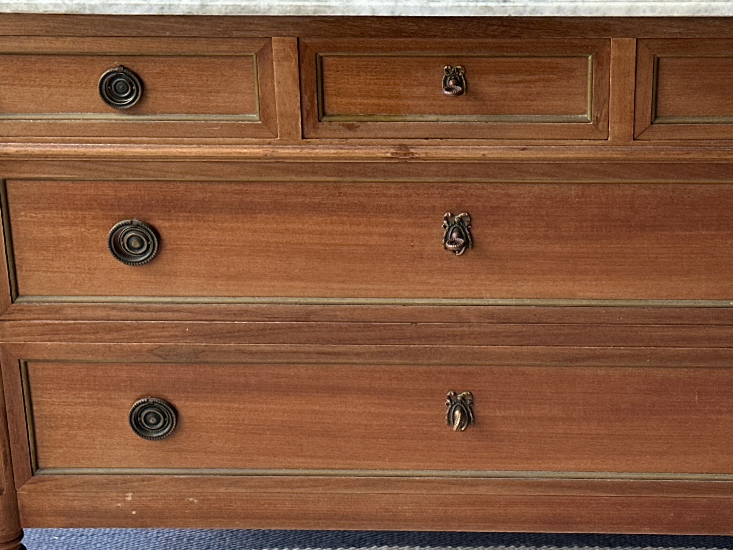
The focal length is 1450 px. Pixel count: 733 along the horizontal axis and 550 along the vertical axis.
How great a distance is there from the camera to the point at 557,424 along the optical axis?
70.6 inches

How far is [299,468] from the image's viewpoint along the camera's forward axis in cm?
185

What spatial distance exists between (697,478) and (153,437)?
683 millimetres

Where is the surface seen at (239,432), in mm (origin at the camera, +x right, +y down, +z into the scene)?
(-159, 196, 1830)

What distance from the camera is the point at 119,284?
1751 millimetres

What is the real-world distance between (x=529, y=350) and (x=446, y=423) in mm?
144

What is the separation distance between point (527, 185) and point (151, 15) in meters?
0.46

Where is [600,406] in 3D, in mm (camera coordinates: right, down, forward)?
(288, 163, 1779)

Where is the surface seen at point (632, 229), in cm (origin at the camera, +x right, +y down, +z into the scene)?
(31, -5, 167)

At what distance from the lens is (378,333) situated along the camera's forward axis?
1755mm

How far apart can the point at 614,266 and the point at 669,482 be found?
0.31m

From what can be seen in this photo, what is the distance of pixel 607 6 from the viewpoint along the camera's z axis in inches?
60.4

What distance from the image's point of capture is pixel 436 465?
6.02 ft

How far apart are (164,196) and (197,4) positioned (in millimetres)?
246

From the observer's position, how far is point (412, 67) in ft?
5.26

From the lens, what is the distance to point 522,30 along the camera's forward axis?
157cm

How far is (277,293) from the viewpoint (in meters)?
1.75

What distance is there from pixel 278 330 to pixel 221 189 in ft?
0.63
